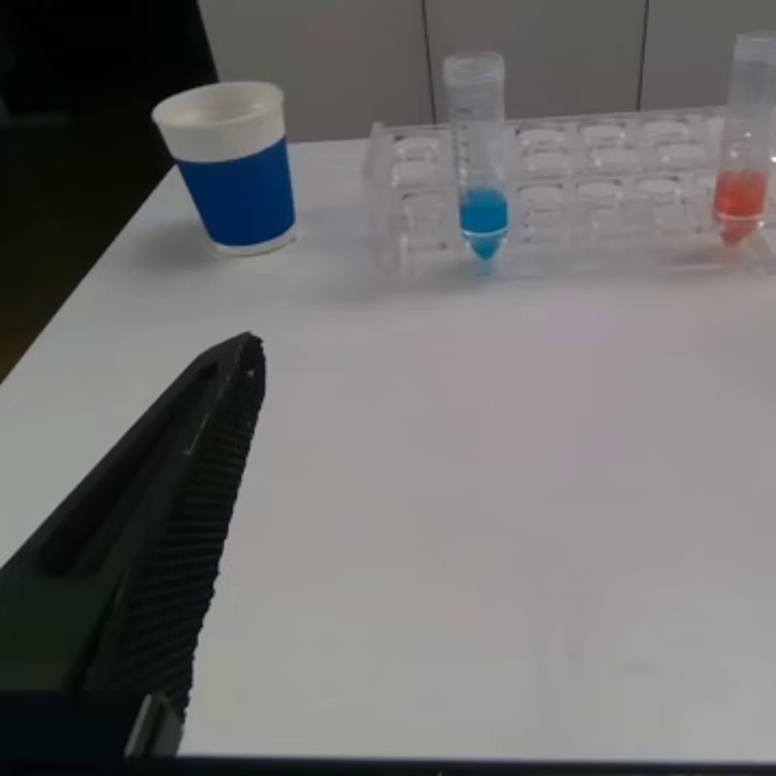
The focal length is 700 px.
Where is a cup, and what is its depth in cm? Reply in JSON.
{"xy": [244, 141], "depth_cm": 40.9}
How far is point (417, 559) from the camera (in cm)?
27.5
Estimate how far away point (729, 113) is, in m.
0.370
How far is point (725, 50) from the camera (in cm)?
118.9
